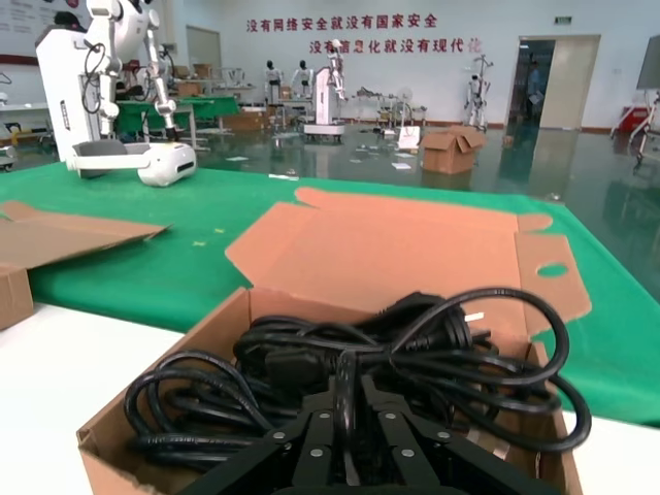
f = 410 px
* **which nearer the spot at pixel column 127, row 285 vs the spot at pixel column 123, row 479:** The spot at pixel column 123, row 479
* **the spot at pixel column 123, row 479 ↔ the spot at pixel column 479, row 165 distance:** 15.3 ft
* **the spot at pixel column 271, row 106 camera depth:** 21.9 ft
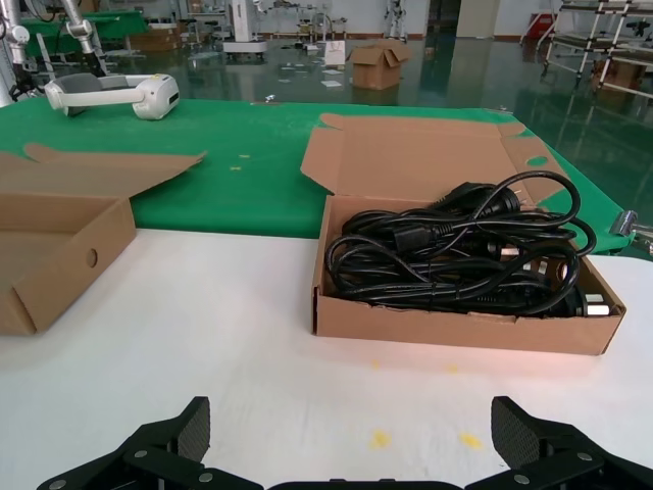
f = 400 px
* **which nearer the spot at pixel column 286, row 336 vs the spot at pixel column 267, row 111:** The spot at pixel column 286, row 336
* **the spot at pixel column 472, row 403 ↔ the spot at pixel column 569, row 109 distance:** 14.2 ft
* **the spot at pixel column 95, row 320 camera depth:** 1.2 ft
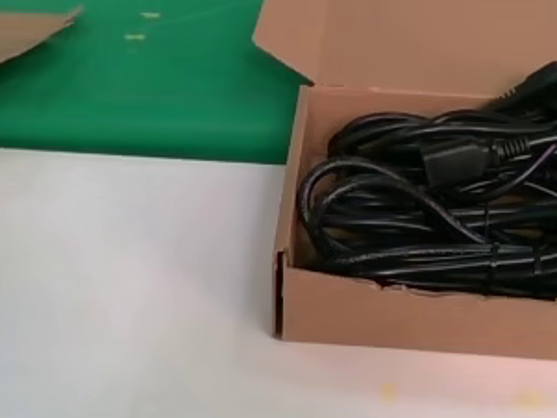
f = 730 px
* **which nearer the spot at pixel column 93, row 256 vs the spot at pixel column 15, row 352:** The spot at pixel column 15, row 352
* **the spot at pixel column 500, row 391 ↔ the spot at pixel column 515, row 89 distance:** 0.6 ft
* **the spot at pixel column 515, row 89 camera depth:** 1.4 ft
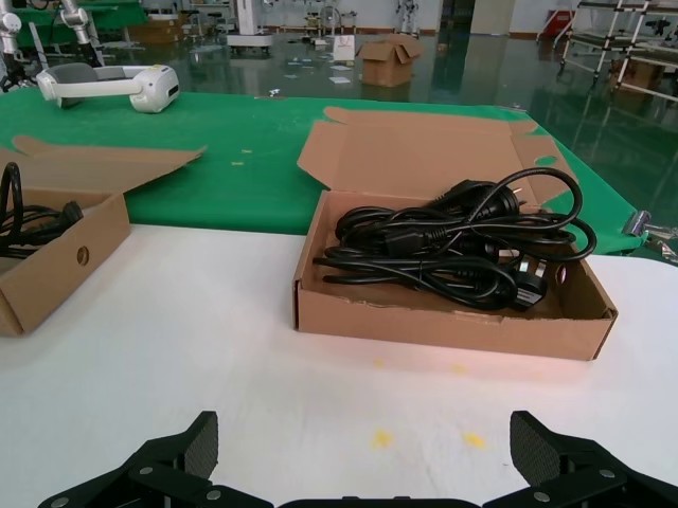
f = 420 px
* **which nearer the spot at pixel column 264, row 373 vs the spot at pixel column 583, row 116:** The spot at pixel column 264, row 373
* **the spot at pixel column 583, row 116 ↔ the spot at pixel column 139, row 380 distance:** 13.8 ft
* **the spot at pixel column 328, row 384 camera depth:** 1.0 ft
